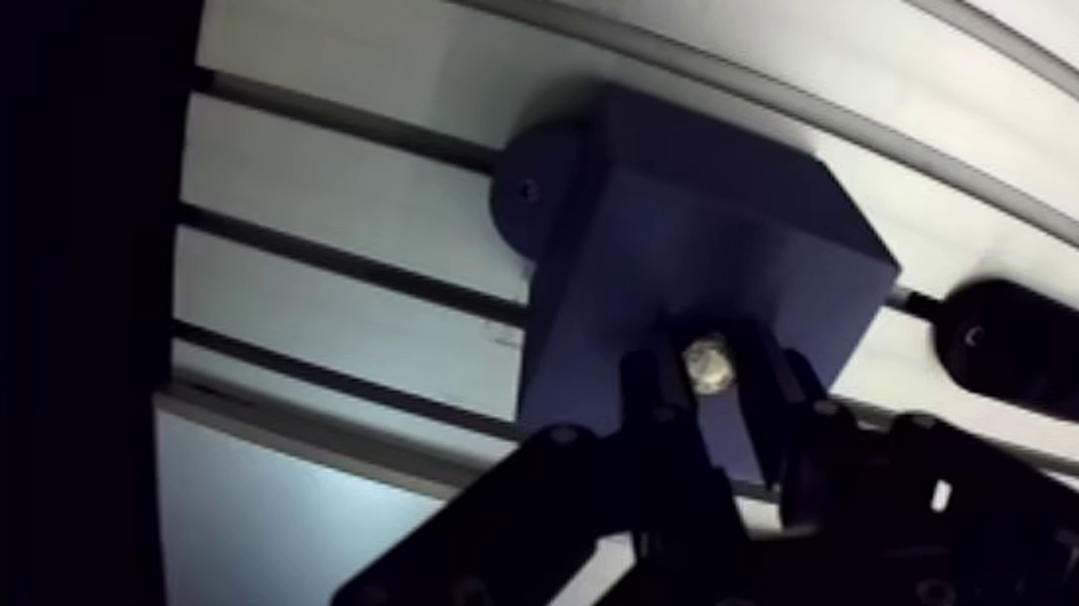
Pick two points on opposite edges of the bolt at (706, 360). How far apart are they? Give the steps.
Physical span ≈ 1.4 cm
Edge pixels: (699, 341), (719, 394)
Apparent span = √((719 - 699)² + (394 - 341)²) = 57 px
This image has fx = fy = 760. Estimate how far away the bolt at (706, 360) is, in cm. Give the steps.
Distance from the camera = focal length · physical span / apparent span = 760 · 1.4 / 57 = 18.7 cm
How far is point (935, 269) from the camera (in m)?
0.25
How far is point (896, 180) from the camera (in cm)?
23.6
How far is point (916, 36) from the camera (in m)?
0.21
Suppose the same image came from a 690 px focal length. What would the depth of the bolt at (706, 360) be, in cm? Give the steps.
Distance from the camera = focal length · physical span / apparent span = 690 · 1.4 / 57 = 16.9 cm
